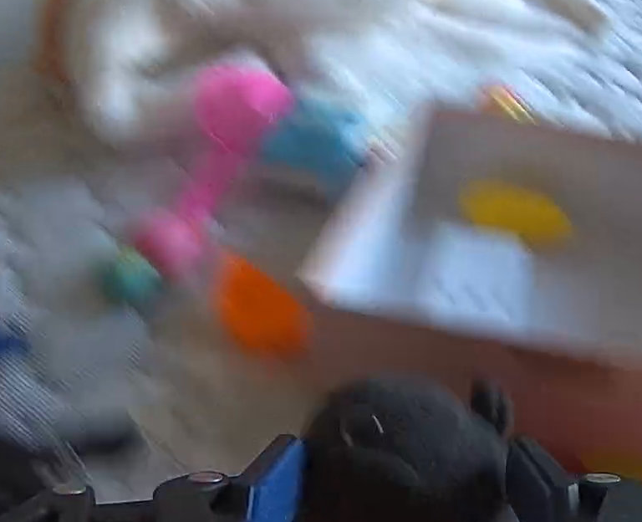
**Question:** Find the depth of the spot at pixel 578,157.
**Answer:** 367 millimeters.

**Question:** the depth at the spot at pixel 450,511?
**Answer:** It's roughly 119 millimeters from the lens.

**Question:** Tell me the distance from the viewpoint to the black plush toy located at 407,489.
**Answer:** About 121 millimeters from the camera.

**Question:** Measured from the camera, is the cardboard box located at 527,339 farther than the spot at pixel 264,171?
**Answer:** Nope.

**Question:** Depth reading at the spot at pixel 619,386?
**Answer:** Maybe 221 millimeters.

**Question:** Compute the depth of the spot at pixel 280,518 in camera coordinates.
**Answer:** Close to 105 millimeters.

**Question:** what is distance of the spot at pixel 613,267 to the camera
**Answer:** Looks like 351 millimeters.

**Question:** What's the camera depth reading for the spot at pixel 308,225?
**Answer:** Roughly 404 millimeters from the viewpoint.

